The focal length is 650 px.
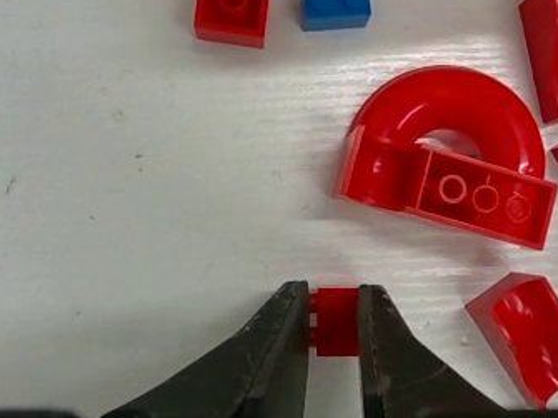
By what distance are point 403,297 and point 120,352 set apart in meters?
0.068

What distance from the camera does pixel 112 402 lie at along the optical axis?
157 millimetres

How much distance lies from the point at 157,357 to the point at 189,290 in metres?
0.017

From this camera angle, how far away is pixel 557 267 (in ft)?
0.524

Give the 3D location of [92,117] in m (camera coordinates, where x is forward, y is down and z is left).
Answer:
(0.159, -0.021, 0.043)

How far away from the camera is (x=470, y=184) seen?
143 mm

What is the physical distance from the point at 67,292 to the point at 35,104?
4.4 cm

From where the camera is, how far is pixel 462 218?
14.2 cm

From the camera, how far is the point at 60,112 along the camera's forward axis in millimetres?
159

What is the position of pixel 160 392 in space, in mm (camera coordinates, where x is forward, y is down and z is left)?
(87, 24, 15)

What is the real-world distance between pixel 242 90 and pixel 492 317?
3.15 inches

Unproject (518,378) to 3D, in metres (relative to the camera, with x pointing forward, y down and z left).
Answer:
(0.151, 0.041, -0.058)

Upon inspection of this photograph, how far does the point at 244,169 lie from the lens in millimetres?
159

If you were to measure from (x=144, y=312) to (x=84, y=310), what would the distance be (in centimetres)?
1.3

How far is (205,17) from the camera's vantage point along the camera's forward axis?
15.3 cm

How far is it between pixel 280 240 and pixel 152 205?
0.031 meters

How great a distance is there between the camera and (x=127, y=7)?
161mm

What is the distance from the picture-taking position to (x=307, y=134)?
160 millimetres
